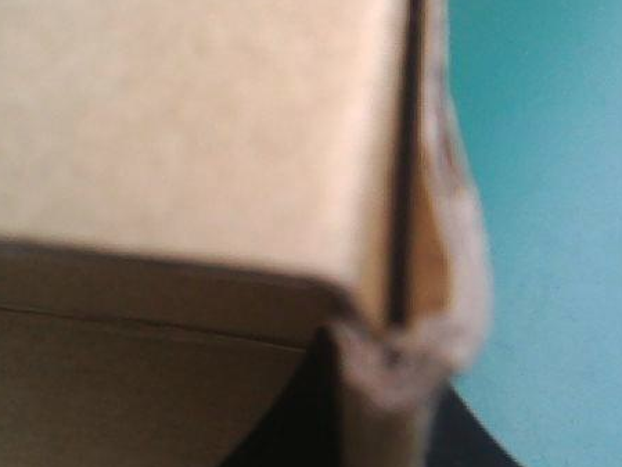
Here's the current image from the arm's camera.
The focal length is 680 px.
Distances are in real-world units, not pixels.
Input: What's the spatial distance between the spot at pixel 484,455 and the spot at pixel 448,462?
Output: 0.005 m.
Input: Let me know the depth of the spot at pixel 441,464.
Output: 0.079 m.
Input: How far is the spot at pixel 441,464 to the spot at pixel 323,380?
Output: 0.025 m.
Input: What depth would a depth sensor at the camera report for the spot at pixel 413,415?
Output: 0.091 m.
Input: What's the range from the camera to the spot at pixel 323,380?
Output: 0.099 m.
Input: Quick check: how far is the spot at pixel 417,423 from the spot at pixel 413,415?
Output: 0.002 m.
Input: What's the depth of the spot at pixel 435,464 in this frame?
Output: 0.079 m.
